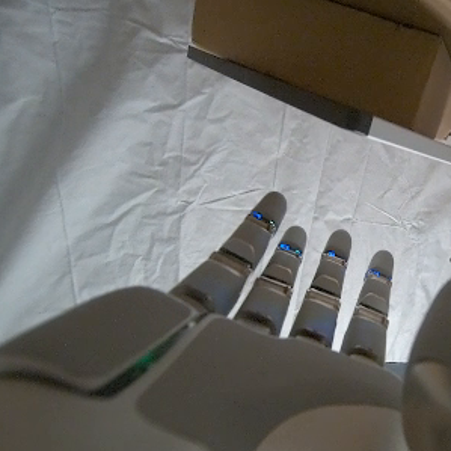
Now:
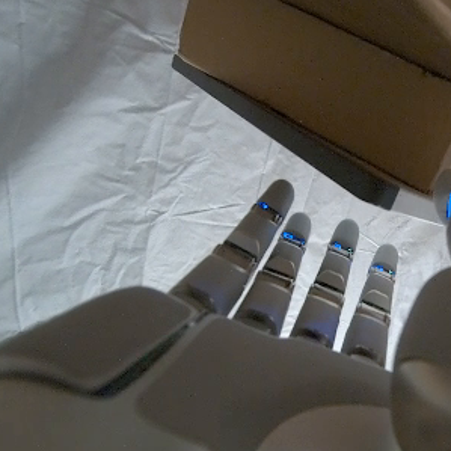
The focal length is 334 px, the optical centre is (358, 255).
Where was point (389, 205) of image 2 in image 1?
[366, 129]
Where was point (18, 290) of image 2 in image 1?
[76, 283]
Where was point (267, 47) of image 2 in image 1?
[265, 24]
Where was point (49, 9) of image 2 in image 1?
[76, 26]
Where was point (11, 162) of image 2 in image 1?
[59, 168]
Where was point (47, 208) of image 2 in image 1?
[92, 207]
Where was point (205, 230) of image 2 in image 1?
[230, 215]
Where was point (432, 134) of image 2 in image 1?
[408, 79]
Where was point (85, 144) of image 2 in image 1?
[118, 145]
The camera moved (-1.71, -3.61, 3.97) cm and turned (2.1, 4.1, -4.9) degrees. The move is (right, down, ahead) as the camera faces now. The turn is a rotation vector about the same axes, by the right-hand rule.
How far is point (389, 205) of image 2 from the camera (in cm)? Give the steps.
Match in image 1: (366, 129)
Lens distortion: small, but non-square pixels can throw off triangulation
Depth by eye ≈ 14.6 cm
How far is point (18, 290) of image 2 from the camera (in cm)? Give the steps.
Match in image 1: (76, 283)
Lens distortion: small
Corrected for the turn = (76, 283) rotated by (-2.1, -4.1, 4.9) degrees = (30, 271)
Shift in y = 271 - 290 = -19 px
Pixels from centre = 271 - 255 = 16 px
Depth = (focal length × move down - pixels from centre × move ahead) / shift = (334 × (-3.61) - 16 × 3.97) / (-19) = (-1205.74 - 63.52) / (-19) = -1269.26 / (-19) = 66.8 cm
